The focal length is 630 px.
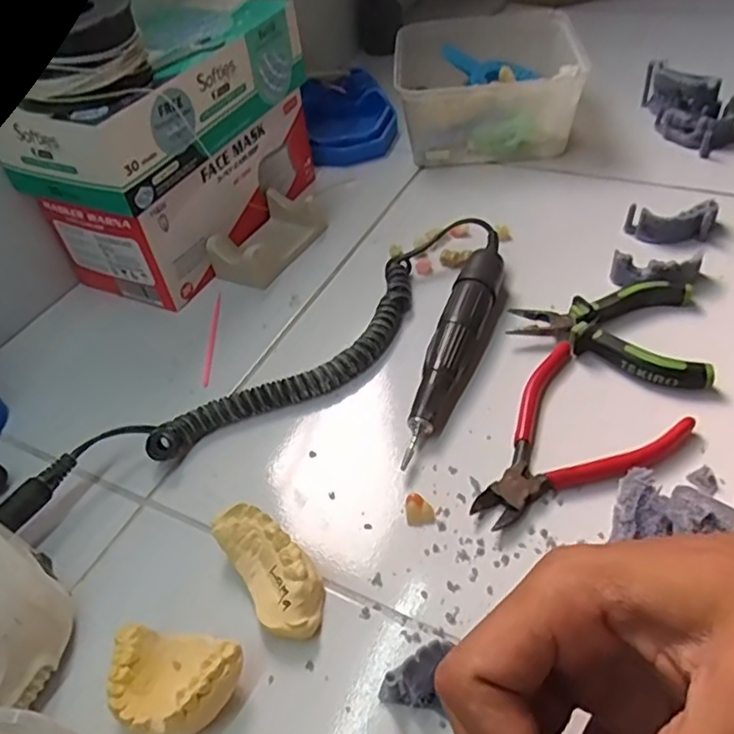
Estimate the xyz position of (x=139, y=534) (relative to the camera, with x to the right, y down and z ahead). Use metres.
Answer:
(-0.122, 0.089, 0.339)

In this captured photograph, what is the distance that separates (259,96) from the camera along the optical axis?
18.09 inches

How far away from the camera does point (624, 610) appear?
18.2cm

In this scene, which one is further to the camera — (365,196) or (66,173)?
(365,196)

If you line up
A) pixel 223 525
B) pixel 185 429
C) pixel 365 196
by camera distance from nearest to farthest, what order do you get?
pixel 223 525 → pixel 185 429 → pixel 365 196

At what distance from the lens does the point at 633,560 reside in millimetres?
189

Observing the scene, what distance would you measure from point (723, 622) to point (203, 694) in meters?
0.192

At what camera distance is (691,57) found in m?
0.812

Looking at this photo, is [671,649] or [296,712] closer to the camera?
[671,649]

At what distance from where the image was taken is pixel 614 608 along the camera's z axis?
184mm

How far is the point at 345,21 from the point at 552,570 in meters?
0.670

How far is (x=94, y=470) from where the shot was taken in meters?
0.369

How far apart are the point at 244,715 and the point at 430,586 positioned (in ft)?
0.323

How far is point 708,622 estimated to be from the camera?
168 mm

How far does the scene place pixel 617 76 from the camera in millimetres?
906

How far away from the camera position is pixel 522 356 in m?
0.397

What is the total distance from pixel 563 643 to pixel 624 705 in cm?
5.6

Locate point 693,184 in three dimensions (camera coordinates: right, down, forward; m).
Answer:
(0.254, -0.142, 0.494)

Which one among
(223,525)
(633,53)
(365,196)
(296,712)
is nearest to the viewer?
(296,712)

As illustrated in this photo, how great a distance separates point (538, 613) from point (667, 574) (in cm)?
3.8

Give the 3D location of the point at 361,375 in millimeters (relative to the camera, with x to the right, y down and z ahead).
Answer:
(-3, 5, 396)

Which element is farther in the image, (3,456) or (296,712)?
(3,456)

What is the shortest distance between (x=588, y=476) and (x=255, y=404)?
7.52 inches
